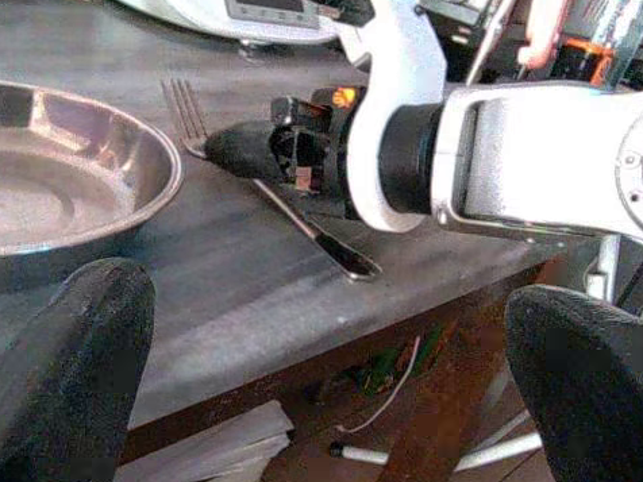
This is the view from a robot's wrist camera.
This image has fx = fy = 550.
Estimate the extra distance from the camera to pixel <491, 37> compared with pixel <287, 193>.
50.5 cm
